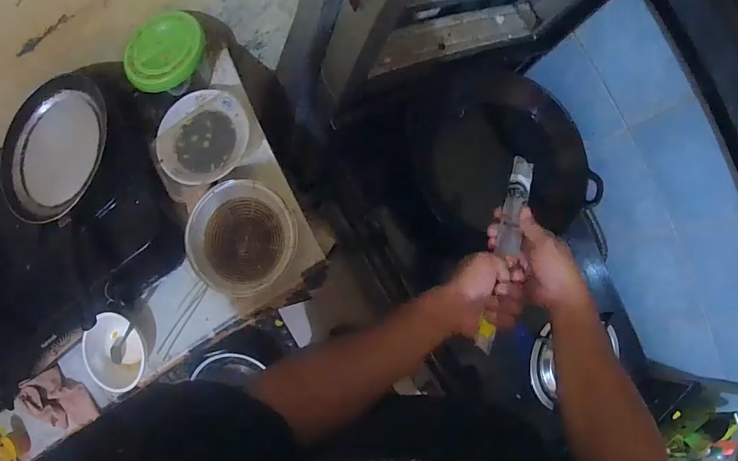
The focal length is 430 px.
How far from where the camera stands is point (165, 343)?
0.627m

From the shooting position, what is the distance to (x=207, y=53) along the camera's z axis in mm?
680

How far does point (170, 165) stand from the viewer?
621 mm

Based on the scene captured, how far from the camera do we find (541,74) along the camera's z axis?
743mm

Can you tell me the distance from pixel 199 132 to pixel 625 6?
2.219 ft

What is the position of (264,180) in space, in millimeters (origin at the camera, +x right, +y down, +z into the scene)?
(-173, -82, 692)

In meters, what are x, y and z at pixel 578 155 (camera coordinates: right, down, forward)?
(0.354, -0.135, 0.673)

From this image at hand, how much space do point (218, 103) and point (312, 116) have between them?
0.266 metres

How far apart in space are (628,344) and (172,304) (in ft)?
3.063

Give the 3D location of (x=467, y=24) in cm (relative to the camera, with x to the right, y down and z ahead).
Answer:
(15.4, -36.1, 67.8)

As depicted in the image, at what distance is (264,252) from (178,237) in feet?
0.476

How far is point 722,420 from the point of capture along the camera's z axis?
54.6cm

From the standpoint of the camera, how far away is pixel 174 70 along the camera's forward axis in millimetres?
579

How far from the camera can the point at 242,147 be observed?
2.109 ft

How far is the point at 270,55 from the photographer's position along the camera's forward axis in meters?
0.901

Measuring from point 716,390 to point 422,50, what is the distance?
2.873 feet

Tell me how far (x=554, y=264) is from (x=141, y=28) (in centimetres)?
67.1

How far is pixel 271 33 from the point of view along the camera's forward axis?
830 mm
